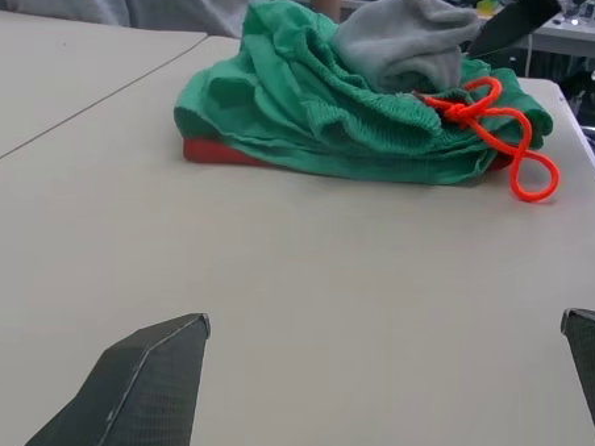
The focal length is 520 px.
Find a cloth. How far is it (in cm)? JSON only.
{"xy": [400, 40], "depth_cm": 35.6}
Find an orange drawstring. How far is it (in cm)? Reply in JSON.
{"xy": [465, 115], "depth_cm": 34.6}
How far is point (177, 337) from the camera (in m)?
0.085
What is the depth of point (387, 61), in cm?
35.3
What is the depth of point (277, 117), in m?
0.341
